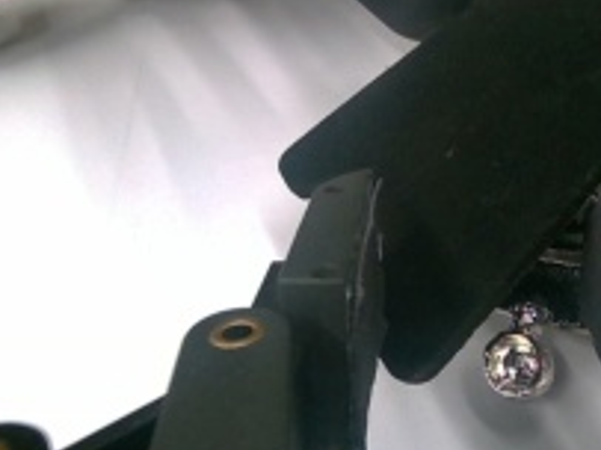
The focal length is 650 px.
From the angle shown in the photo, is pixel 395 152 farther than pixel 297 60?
No

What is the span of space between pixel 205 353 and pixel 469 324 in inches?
1.54

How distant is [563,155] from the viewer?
0.300ft

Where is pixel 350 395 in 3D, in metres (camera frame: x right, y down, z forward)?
(0.006, 0.019, 0.074)

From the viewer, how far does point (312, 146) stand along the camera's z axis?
5.48 inches

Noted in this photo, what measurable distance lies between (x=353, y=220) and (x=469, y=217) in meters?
0.022

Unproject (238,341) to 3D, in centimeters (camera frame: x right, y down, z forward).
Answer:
(-0.6, 1.2, 7.2)

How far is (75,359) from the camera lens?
165 millimetres

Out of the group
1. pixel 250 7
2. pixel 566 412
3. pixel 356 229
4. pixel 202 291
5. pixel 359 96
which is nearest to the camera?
pixel 356 229

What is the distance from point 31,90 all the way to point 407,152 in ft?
0.593

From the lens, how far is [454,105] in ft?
0.379

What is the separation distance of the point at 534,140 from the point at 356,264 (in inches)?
1.58

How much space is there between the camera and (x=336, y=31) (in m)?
0.205

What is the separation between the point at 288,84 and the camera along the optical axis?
0.198m

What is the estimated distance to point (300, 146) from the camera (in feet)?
0.468

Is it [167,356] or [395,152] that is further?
[167,356]

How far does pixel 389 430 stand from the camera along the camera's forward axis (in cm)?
12.3
